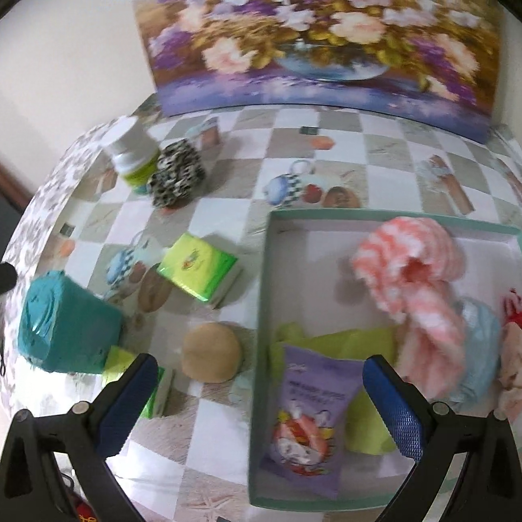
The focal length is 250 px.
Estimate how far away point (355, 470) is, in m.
0.138
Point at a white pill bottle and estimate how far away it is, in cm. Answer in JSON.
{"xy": [131, 151], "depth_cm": 20.9}
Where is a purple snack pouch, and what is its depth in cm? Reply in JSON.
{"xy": [310, 418], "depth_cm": 13.1}
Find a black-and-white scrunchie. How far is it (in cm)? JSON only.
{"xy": [178, 173], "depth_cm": 23.3}
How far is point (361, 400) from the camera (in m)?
0.134
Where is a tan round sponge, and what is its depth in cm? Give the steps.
Position in the image: (211, 352)
Endpoints: (210, 383), (213, 322)
Apparent size = √((213 − 210)² + (383 − 322)²) = 61 px
True size ≈ 4.9 cm
Distance from the camera = focal length × true size / apparent size = 250 × 4.9 / 61 = 20.1 cm
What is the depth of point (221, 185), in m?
0.266
